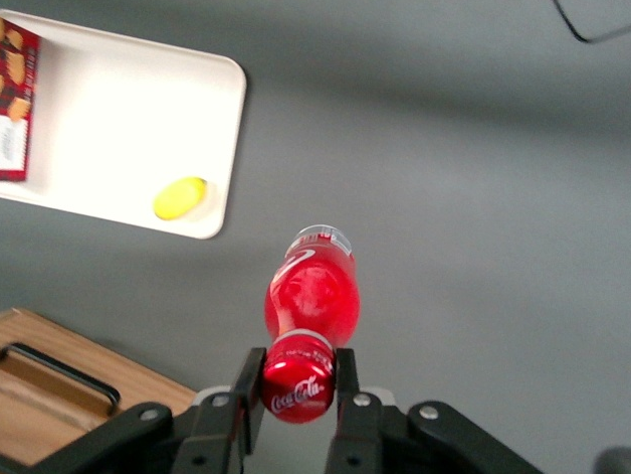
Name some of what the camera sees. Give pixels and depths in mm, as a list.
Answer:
- bottle (310, 287): 187 mm

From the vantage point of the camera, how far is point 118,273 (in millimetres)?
614

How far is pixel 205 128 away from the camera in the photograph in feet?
1.884

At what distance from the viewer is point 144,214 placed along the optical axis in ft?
1.960

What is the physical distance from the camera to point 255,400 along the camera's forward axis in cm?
13.2

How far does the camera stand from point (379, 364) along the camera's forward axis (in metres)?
0.628

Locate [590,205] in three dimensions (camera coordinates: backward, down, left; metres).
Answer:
(-0.582, -0.048, -0.421)

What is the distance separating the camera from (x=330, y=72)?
55.9cm

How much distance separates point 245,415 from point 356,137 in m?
0.502

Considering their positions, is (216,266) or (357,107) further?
(216,266)

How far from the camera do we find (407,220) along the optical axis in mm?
590

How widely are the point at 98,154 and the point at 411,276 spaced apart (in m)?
0.513

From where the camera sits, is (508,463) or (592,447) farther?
(592,447)

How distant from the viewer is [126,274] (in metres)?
0.614

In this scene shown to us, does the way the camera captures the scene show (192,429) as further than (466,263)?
No

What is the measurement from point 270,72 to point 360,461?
1.856 feet

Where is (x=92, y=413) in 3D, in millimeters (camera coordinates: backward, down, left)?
(-498, 227, 287)

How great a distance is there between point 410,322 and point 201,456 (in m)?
0.570
